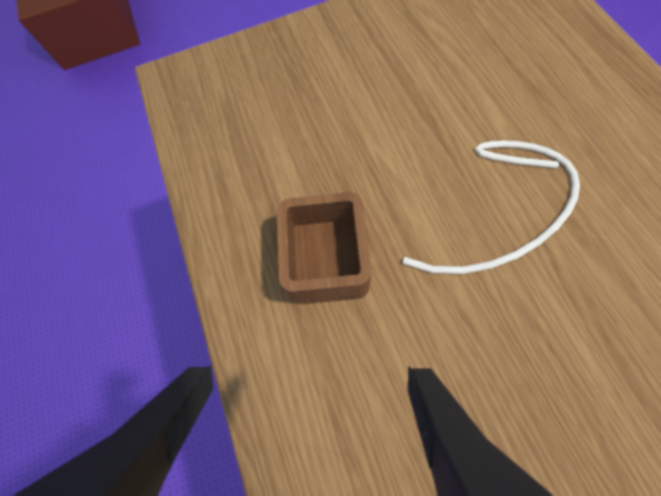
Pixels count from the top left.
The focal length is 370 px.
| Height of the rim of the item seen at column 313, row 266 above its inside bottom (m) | 0.041 |
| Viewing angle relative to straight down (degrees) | 21 |
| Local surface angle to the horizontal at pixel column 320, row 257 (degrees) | 0 |
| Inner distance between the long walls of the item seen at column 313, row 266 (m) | 0.060 |
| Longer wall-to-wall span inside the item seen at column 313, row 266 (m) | 0.069 |
